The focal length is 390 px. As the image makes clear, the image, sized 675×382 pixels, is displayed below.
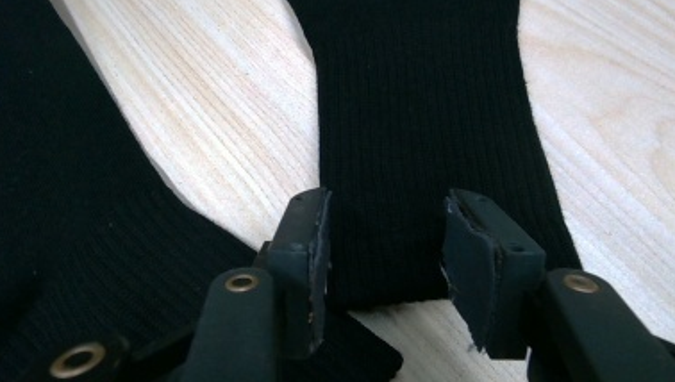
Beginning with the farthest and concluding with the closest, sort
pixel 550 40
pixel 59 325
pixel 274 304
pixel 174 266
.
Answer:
1. pixel 550 40
2. pixel 174 266
3. pixel 59 325
4. pixel 274 304

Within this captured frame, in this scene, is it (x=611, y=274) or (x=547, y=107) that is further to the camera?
(x=547, y=107)

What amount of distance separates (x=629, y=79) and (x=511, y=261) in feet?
0.372

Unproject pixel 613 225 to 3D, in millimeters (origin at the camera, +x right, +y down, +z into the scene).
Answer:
(86, 11, 117)

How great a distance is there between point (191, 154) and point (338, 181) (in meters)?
0.058

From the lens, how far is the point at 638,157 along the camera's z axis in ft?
0.408

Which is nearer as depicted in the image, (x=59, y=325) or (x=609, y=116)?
(x=59, y=325)

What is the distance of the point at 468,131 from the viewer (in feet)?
0.382

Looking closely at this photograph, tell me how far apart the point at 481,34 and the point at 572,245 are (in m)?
0.085

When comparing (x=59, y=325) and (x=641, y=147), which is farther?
(x=641, y=147)

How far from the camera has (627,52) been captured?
0.455 feet

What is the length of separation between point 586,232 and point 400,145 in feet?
0.211

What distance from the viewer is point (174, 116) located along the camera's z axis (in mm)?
143

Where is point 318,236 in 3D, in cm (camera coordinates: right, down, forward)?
(-0.4, 0.9, 7.8)

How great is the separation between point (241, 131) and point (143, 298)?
0.066 m

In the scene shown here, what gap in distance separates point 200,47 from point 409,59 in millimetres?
81

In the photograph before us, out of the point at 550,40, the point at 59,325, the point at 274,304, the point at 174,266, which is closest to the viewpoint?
the point at 274,304

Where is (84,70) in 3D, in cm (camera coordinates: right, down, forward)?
(-9.6, -4.6, 15.1)

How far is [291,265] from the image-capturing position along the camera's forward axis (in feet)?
0.230

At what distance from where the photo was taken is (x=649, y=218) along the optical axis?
0.384ft

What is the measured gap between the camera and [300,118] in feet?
0.455

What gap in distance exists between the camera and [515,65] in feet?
0.458

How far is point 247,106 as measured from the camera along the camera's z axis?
0.467 feet
